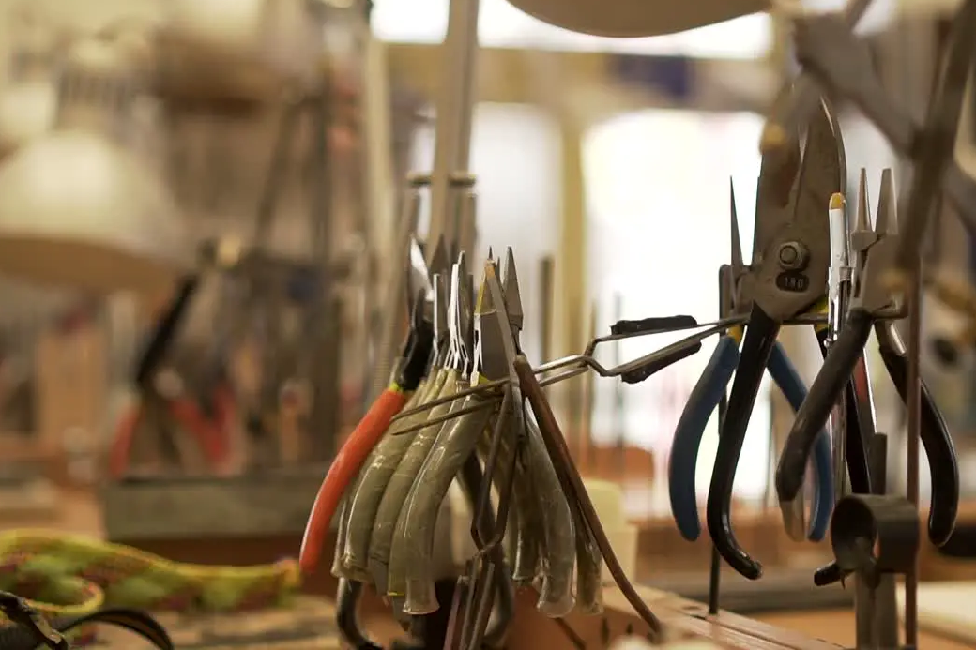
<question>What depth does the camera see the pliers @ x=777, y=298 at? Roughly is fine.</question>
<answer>roughly 72cm</answer>
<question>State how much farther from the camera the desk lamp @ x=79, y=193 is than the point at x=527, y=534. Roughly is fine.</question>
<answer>roughly 62cm</answer>
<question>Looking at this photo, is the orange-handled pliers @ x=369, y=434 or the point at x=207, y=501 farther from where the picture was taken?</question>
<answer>the point at x=207, y=501</answer>
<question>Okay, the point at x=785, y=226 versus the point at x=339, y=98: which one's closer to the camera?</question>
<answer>the point at x=785, y=226</answer>
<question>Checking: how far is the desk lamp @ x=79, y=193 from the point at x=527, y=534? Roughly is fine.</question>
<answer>roughly 70cm</answer>
